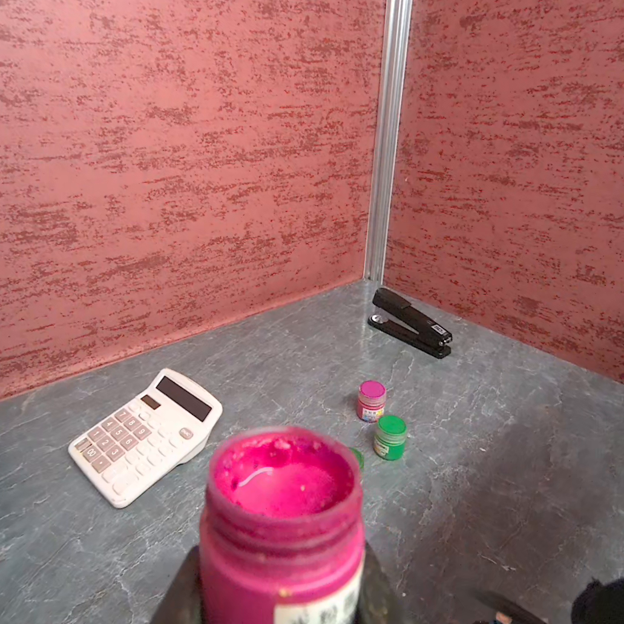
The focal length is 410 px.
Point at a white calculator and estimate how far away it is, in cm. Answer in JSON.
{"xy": [154, 433], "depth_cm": 45.9}
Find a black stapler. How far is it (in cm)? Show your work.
Position in the image: (424, 334)
Edges: (376, 306), (450, 341)
Apparent span = sqrt((450 - 376)**2 + (341 - 306)**2) = 82 px
Actual span ~ 13.2 cm
Depth = focal length * actual span / apparent span = 410 * 13.2 / 82 = 66.0 cm
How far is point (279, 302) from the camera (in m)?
0.83
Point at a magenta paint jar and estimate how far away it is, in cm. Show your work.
Position in the image: (283, 541)
Edges: (200, 556), (363, 556)
Apparent span = 363 - 200 = 163 px
Actual span ~ 2.8 cm
Depth = focal length * actual span / apparent span = 410 * 2.8 / 163 = 7.0 cm
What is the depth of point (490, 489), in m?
0.42
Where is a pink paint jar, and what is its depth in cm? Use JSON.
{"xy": [372, 392], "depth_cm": 50.0}
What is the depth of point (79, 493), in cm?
41.6
